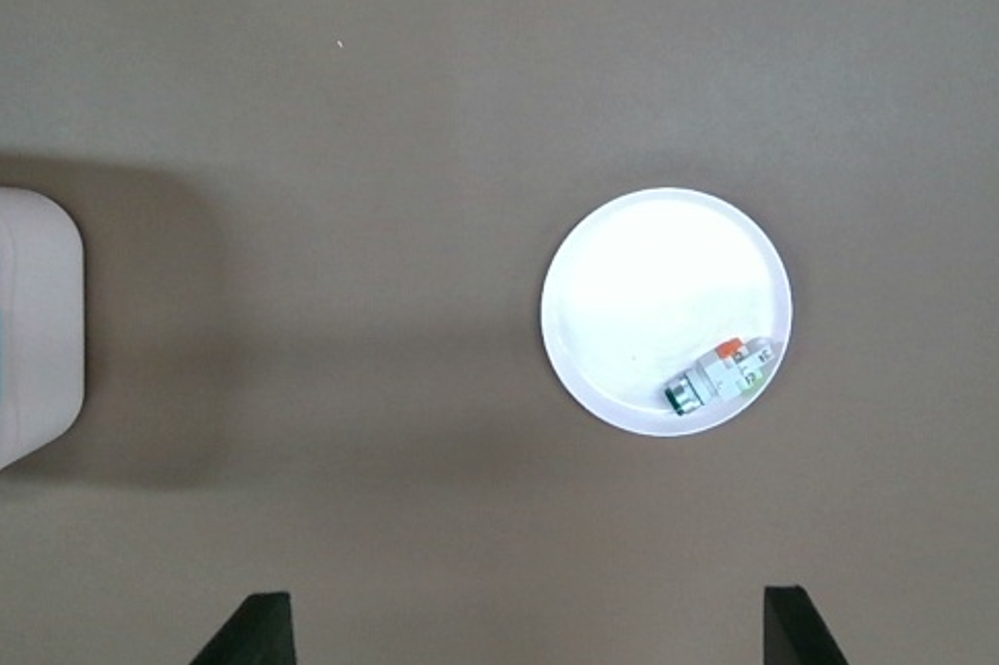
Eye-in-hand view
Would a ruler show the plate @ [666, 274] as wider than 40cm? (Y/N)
N.
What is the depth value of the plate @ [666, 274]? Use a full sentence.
In this image, the depth of the plate @ [666, 274] is roughly 0.598m.
